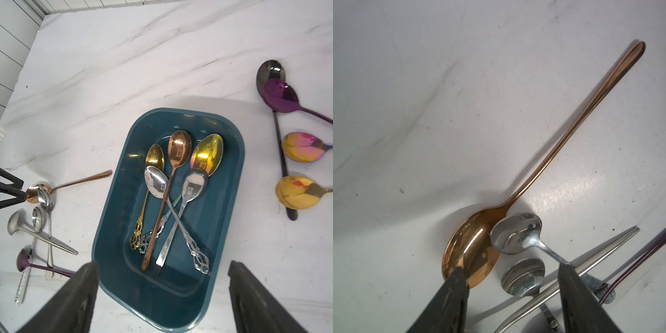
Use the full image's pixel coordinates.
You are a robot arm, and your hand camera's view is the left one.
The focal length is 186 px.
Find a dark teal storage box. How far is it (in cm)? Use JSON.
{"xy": [164, 293], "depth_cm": 25.8}
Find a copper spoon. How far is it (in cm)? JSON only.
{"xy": [77, 181], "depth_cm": 38.4}
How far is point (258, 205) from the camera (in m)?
0.25
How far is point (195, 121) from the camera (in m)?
0.26
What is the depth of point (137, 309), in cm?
22.0
